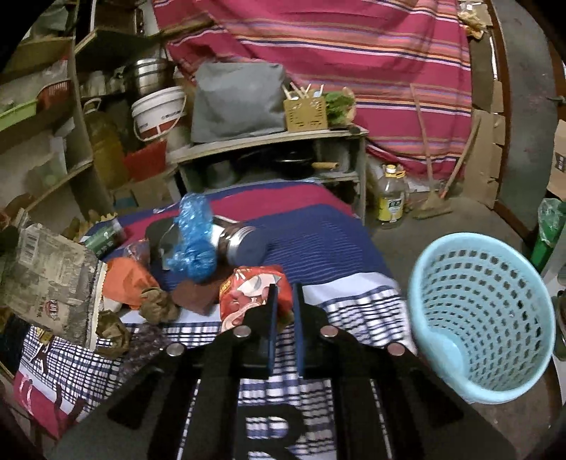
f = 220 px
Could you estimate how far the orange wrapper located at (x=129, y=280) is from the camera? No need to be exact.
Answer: Maybe 24 cm.
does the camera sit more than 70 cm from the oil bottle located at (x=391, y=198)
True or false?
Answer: True.
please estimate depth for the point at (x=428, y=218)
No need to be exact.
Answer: 110 cm from the camera.
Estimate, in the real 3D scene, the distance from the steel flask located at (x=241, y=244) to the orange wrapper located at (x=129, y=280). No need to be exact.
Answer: approx 17 cm
